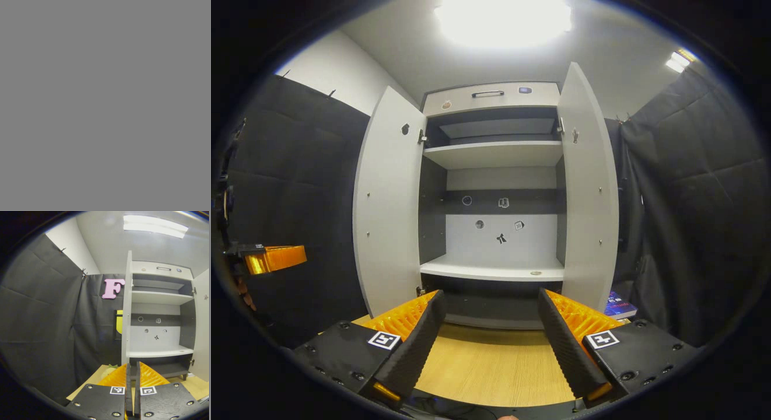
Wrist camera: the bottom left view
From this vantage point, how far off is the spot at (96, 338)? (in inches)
about 44.9 in
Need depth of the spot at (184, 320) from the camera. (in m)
about 0.598 m
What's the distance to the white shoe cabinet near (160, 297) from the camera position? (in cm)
about 58.3 cm
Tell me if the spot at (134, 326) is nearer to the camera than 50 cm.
no
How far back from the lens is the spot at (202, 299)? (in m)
about 0.331 m
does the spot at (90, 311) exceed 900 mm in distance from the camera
yes
